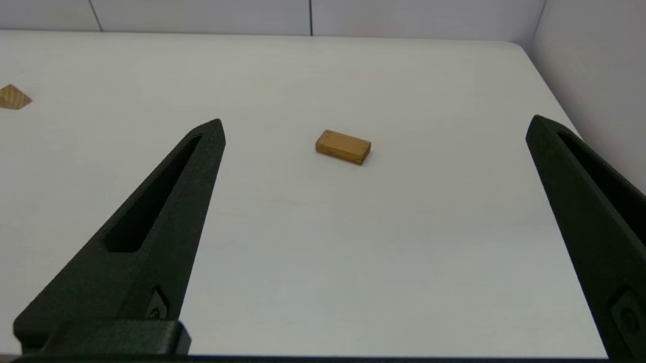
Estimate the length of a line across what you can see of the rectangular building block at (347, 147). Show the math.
Actual size: about 6.2 cm
Edges: (317, 139), (368, 154)
Size in pixels = sqrt((368 - 317)^2 + (154 - 139)^2) = 53 px
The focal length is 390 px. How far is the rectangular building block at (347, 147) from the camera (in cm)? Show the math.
Depth = focal length * actual size / size in pixels = 390 * 6.2 / 53 = 45.6 cm
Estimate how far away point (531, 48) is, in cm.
69.7
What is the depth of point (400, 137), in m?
0.484
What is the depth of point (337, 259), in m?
0.350
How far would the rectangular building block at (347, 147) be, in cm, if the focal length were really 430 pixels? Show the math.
Depth = focal length * actual size / size in pixels = 430 * 6.2 / 53 = 50.3 cm
